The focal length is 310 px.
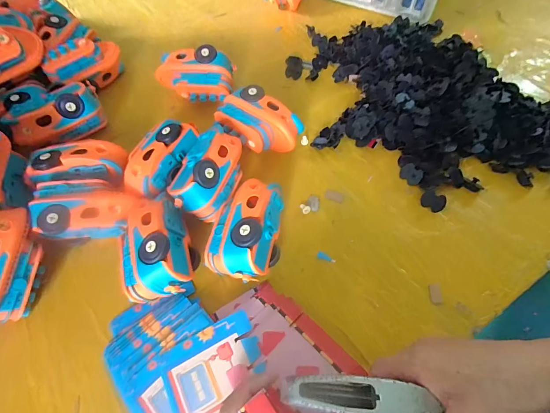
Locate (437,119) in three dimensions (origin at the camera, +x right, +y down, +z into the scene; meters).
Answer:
(0.259, -0.138, 0.498)

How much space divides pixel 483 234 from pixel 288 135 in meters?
0.31

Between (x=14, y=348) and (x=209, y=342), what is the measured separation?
0.25 m

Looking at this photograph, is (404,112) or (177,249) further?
(404,112)

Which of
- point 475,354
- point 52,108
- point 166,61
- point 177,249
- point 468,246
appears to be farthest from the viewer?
point 166,61

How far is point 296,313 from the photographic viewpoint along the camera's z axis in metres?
0.37

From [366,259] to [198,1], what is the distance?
30.20 inches

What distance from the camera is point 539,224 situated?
0.44 meters

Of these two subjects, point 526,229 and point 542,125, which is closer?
point 526,229

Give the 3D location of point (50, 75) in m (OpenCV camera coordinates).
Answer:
(-0.397, -0.231, 0.553)

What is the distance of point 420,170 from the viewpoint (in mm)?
478

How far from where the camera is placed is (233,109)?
48.8 centimetres

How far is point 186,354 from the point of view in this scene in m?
0.34

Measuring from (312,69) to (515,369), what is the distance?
1.806 feet

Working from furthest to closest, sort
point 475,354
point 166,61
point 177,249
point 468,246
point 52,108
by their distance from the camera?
point 166,61
point 52,108
point 468,246
point 177,249
point 475,354

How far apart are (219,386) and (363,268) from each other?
8.82 inches

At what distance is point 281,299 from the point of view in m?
0.39

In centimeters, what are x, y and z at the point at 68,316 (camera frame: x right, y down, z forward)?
(-26.7, 14.2, 40.6)

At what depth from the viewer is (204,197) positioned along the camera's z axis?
416mm

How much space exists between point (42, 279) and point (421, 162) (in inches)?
22.18

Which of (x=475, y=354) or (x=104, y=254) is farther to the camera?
(x=104, y=254)

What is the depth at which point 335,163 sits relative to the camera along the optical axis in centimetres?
50.6

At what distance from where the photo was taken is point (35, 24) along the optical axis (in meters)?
0.60
